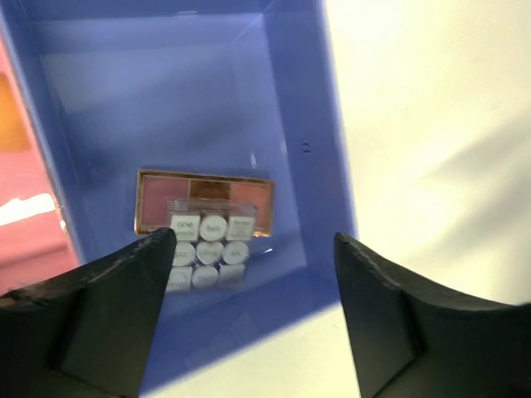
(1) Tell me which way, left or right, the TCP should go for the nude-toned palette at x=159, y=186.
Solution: left
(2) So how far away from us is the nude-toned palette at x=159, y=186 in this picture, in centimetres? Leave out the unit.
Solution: 22.8
